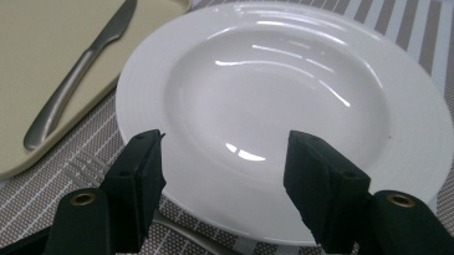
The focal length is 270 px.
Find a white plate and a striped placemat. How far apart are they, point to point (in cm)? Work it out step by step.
White plate: at (253, 71), depth ≈ 23.0 cm
Striped placemat: at (419, 21), depth ≈ 28.0 cm
Gap in the image plane ≈ 19.5 cm
Depth gap = 28.0 − 23.0 = 5.0 cm
Total distance = √(gap in the image plane² + depth gap²) = √(19.5² + 5.0²) = 20.1 cm
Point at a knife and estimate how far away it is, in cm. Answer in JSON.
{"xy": [42, 127], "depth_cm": 19.9}
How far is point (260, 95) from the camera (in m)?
0.217
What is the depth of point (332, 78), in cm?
21.5
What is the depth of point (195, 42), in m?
0.221
